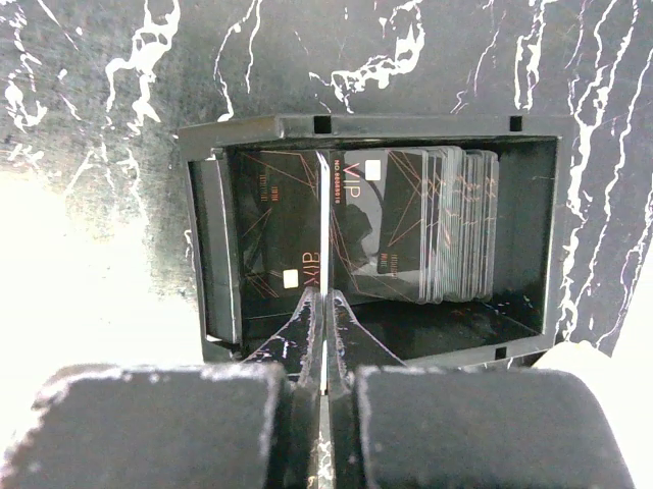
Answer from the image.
Prompt: Guess how far the black box located at x=387, y=128 is from the lens. Roughly is fine.
Response: 6 in

Prompt: Estimate depth: the surface at x=44, y=341. Roughly is fine.
Response: 8 in

Prompt: Find which of the surface at x=483, y=434 and the surface at x=529, y=25 lies farther from the camera.
Response: the surface at x=529, y=25

